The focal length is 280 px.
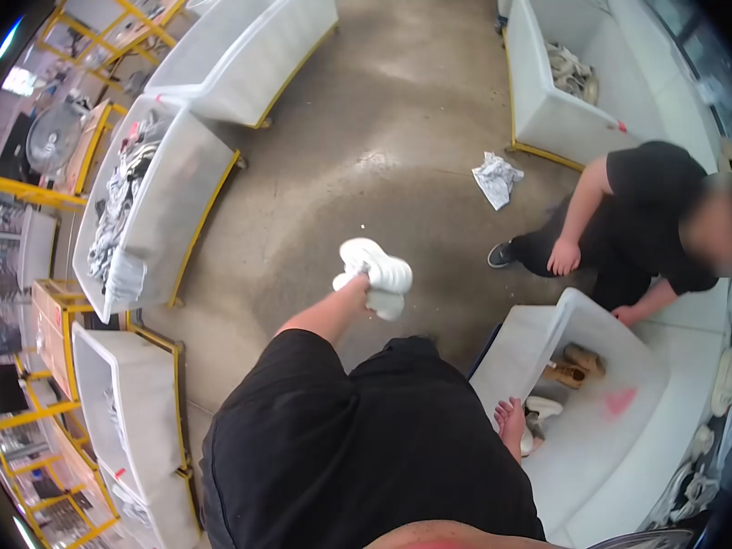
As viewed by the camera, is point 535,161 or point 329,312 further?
point 535,161

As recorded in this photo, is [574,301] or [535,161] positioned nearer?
[574,301]

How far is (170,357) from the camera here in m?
1.76

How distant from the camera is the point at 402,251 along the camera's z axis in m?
1.56

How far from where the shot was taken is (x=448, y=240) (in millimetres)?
1533

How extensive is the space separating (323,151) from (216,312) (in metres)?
1.34

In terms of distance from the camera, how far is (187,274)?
1809 millimetres

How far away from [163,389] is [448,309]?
7.357 feet

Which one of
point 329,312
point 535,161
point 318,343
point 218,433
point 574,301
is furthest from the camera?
point 535,161

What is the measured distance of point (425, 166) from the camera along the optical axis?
1.62 metres

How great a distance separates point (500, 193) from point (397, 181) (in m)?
0.63

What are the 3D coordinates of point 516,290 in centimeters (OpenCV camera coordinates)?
(86.8, 8.5, 144.6)

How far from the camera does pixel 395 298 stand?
81.9 centimetres

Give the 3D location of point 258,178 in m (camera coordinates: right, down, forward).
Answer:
(-0.731, -0.660, 1.749)

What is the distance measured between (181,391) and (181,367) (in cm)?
22.0

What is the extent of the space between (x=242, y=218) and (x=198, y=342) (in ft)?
3.27

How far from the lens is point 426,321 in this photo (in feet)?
5.14

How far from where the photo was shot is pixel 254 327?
1.72 metres

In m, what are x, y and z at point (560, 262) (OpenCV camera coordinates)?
(0.711, -0.050, 0.845)

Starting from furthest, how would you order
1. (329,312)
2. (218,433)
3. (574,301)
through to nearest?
1. (574,301)
2. (329,312)
3. (218,433)

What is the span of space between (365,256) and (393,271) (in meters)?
0.10

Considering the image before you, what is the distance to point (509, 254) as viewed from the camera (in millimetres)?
1427
